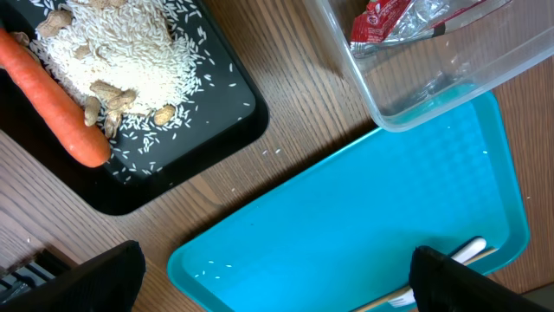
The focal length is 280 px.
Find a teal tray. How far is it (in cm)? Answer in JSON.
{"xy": [308, 251], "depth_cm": 36.4}
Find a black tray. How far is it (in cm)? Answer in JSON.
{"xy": [209, 141], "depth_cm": 28.2}
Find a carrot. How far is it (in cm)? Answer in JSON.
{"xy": [83, 141], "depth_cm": 24.0}
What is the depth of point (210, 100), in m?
0.263
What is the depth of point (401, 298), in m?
0.415
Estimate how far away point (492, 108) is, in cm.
28.9
